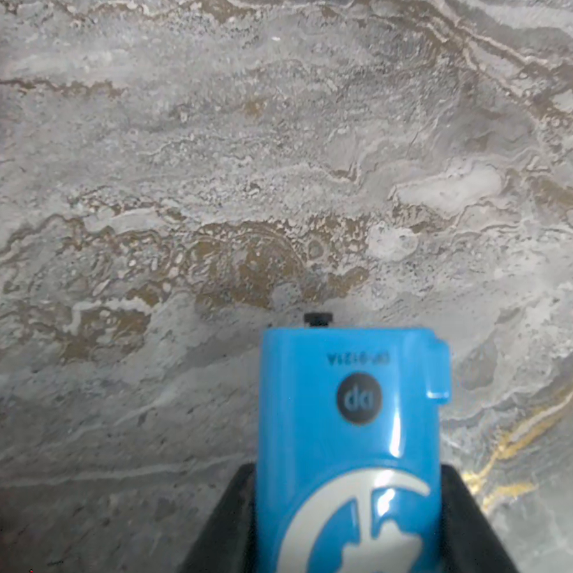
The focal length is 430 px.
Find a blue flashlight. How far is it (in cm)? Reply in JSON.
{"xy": [348, 392], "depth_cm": 7.2}
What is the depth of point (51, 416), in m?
0.119
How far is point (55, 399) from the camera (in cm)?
12.0
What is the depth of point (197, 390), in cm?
12.4
